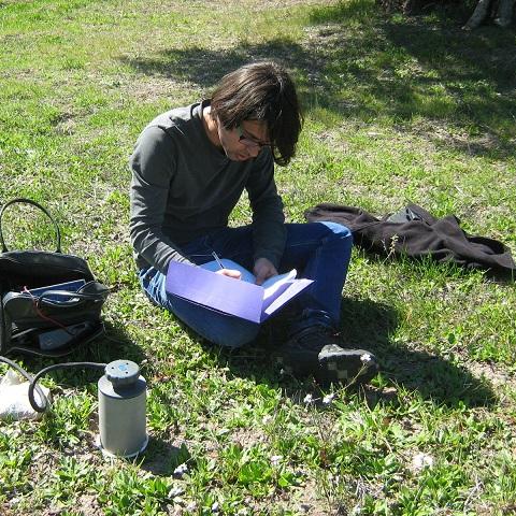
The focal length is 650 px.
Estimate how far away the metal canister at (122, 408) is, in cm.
257.4
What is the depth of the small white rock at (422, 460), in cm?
267.0
